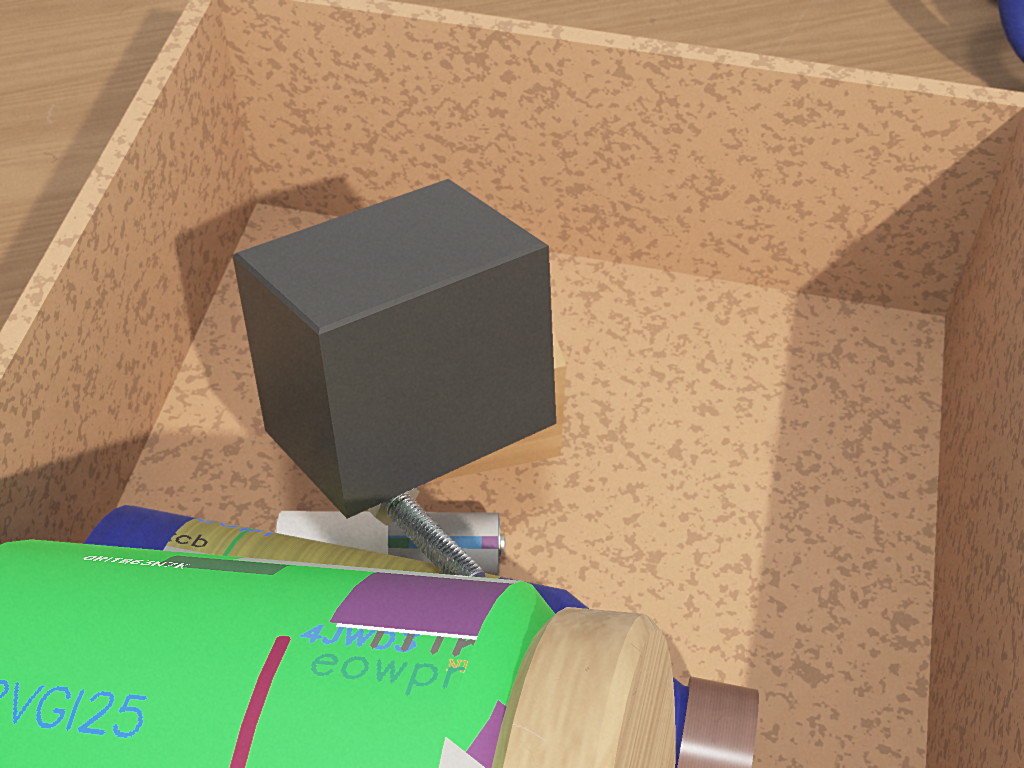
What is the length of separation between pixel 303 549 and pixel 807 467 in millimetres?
133

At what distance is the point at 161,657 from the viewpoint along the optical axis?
19.0cm

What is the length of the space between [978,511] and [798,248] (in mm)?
101

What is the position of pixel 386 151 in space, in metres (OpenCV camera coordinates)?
(-0.033, -0.061, 0.377)

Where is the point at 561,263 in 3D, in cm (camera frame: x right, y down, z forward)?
(1.3, -3.3, 39.1)

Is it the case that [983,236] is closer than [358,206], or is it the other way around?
[983,236]

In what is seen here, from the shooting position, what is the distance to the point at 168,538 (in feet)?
0.908

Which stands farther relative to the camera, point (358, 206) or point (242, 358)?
point (358, 206)

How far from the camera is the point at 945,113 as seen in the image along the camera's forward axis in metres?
0.330

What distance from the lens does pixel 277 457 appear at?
1.151 feet

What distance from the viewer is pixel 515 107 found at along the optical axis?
356 mm

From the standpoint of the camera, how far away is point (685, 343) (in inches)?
14.72

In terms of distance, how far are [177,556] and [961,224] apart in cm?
22.2

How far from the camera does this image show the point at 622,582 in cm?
33.0

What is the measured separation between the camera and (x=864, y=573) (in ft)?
1.090

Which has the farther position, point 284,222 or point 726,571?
point 284,222

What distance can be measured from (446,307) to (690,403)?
12.0 cm
